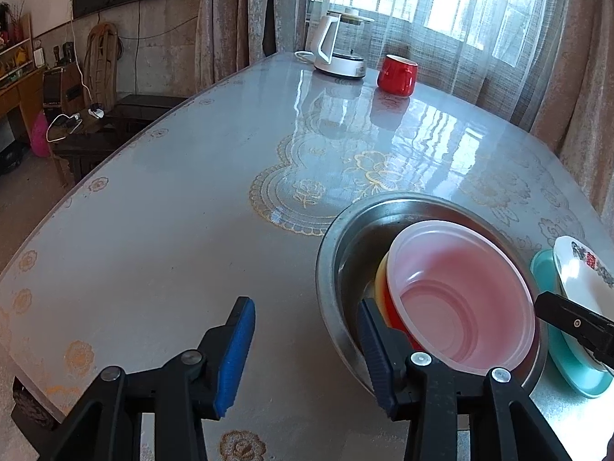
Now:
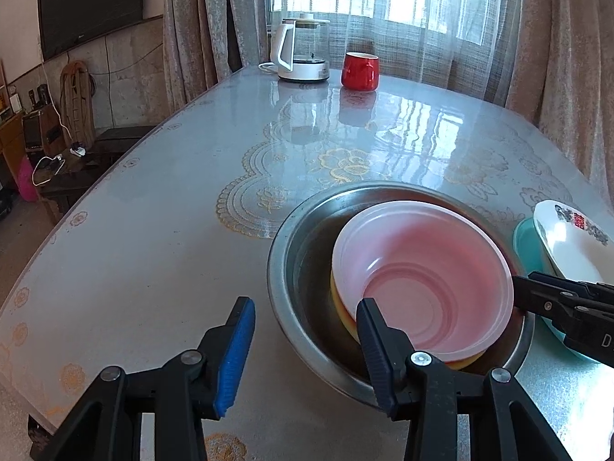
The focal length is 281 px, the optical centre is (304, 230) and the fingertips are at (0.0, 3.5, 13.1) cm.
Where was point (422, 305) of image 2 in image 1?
[446, 324]
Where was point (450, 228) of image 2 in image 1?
[485, 252]
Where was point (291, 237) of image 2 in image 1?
[340, 238]
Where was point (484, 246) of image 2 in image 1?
[514, 274]
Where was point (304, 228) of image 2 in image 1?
[351, 231]
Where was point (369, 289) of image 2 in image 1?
[401, 299]
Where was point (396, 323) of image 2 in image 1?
[422, 335]
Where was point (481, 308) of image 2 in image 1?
[502, 334]
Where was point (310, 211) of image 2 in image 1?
[358, 215]
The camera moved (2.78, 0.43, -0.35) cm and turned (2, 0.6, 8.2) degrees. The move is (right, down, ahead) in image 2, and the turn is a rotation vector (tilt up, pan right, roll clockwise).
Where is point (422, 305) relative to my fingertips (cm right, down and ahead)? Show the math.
Same point in image 1: (446, 324)
Lens distortion: too large to triangulate
Depth ≈ 17.9 cm
Right of the camera ≈ 8.3 cm
Down from the camera ≈ 5.3 cm
Offset = (right, down, depth) - fingertips = (8.3, 5.3, 17.9) - (0.0, 3.5, 13.1) = (8.3, 1.8, 4.8) cm
Between the fingers? no
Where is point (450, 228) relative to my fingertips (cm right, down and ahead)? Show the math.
Same point in image 1: (485, 252)
Lens distortion: too large to triangulate
Depth ≈ 17.8 cm
Right of the camera ≈ 10.3 cm
Down from the camera ≈ -0.2 cm
Offset = (right, down, depth) - fingertips = (10.3, -0.2, 17.8) - (0.0, 3.5, 13.1) = (10.3, -3.7, 4.7) cm
Between the fingers? no
